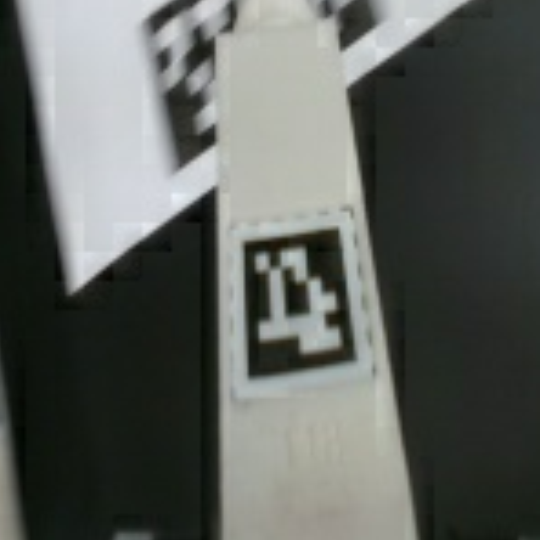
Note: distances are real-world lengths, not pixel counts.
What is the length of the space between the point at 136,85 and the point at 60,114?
0.121 ft

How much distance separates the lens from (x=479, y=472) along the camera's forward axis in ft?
0.809

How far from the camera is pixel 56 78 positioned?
283mm

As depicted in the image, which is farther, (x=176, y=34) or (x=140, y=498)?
(x=176, y=34)

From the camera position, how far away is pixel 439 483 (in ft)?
0.811

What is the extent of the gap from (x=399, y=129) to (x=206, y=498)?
0.131 m

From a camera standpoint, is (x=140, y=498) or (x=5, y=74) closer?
(x=140, y=498)

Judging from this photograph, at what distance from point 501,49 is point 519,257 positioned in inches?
2.31

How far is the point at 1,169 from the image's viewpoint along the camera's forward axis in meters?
0.278

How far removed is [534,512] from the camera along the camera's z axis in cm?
24.3

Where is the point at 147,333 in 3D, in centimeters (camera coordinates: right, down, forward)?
(-5.5, 1.6, 26.4)

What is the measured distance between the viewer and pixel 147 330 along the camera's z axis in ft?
0.865

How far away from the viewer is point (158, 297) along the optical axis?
0.266 meters

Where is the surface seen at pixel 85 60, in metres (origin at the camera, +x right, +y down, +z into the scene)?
(-0.089, -0.057, 0.283)

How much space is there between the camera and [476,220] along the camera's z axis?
263 mm

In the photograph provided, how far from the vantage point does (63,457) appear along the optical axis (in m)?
0.258

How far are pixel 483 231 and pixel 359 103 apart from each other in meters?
0.067

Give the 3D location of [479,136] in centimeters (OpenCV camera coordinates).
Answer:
(9.9, -3.5, 26.9)

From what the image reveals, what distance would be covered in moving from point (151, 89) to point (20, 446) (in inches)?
4.28

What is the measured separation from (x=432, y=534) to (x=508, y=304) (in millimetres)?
68

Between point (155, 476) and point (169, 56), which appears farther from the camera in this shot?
point (169, 56)
